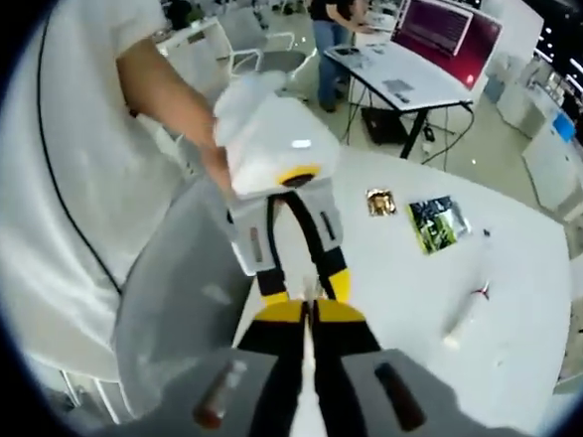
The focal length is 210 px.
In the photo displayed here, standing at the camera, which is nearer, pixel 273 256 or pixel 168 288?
pixel 273 256

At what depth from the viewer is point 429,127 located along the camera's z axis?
1.563m

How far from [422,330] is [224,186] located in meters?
0.392

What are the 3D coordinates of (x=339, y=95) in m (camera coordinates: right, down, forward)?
(0.466, -1.243, 1.810)

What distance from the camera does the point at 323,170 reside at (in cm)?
12.4

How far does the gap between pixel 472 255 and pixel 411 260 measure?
0.171 m

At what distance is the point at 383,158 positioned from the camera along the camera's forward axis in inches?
18.24

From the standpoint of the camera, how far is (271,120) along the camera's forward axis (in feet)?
0.348

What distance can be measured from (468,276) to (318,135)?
0.446 m

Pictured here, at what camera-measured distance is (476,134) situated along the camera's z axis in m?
1.541

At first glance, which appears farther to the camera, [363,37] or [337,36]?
[337,36]

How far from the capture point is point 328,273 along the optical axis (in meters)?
0.173

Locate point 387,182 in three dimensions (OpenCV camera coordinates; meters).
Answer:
(0.217, -0.081, 0.431)

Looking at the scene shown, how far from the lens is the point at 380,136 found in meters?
1.412

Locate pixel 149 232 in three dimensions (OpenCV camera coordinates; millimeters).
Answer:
(-195, 22, 236)

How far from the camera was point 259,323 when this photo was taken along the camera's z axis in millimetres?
88

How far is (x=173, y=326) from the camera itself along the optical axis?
0.888 ft

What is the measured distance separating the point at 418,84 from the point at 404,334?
513 millimetres

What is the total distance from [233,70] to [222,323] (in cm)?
167.3

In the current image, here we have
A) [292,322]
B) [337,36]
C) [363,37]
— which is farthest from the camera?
[337,36]

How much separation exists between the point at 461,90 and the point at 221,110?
1.764 feet

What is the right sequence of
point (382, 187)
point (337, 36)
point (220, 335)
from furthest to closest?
point (337, 36)
point (382, 187)
point (220, 335)
